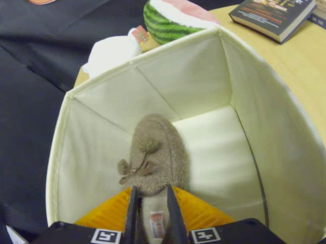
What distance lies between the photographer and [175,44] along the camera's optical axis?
0.436 ft

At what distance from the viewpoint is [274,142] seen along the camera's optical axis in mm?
107

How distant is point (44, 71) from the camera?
0.652 meters

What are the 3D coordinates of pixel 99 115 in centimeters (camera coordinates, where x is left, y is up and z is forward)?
(8.7, 0.9, 21.3)

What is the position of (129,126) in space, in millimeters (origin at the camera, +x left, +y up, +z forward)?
(51, -9, 252)

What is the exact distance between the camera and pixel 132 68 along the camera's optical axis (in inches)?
6.13

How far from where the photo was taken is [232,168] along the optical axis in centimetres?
19.5

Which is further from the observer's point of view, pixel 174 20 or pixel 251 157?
pixel 174 20

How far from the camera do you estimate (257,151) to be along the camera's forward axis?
0.531 ft

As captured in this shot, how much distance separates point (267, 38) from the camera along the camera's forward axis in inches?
11.78

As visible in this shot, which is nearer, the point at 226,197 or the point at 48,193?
the point at 48,193

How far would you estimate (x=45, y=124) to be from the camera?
0.697 meters

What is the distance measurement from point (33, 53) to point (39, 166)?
0.651 meters

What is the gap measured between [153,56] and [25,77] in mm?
816

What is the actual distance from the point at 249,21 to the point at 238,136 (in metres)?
0.343

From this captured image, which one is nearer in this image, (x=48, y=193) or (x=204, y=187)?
(x=48, y=193)

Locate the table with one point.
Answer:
(324, 77)

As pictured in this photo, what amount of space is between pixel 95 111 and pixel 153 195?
0.143 meters

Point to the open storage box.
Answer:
(278, 132)
